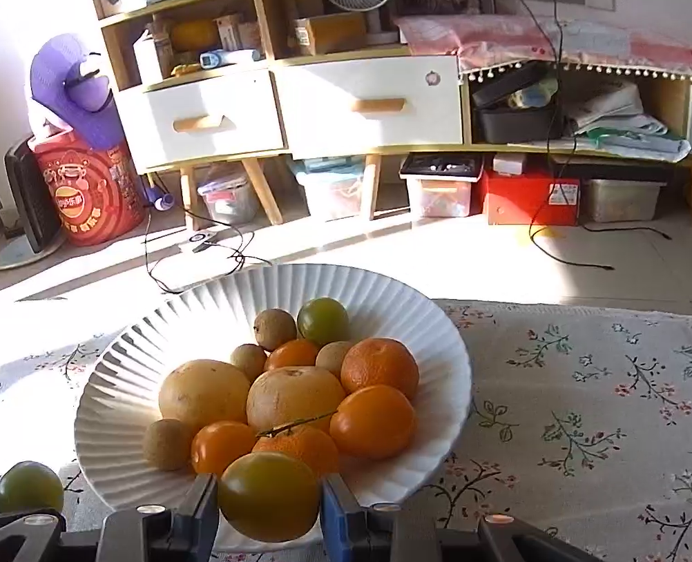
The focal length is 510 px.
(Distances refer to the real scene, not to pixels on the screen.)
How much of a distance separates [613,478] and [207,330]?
0.829 feet

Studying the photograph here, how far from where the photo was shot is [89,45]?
1124 mm

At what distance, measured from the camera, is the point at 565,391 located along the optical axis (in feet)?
0.90

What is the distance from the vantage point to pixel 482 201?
1.17m

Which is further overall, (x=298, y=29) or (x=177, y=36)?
(x=177, y=36)

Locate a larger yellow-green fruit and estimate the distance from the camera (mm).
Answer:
(268, 496), 121 mm

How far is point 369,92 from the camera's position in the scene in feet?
3.35

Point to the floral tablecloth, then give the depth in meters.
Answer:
(652, 424), 0.247 meters

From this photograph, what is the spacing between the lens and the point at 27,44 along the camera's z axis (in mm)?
1238

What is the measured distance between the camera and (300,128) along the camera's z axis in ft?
3.54

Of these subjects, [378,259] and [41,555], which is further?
[378,259]

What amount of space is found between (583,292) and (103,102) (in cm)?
115.6

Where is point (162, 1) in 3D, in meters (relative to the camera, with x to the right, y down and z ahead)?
(-0.360, -0.620, 0.942)

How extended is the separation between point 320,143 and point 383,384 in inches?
36.71

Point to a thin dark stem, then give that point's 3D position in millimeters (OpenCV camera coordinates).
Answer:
(298,423), at (-20, 62, 219)

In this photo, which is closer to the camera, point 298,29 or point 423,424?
point 423,424

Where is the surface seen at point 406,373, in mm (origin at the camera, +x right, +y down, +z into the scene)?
(29, 43, 238)

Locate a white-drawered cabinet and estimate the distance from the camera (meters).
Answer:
(284, 106), 1.053 meters

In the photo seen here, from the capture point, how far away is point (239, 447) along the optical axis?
21.5cm

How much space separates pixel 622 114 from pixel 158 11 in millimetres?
1036

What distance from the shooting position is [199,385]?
0.797ft
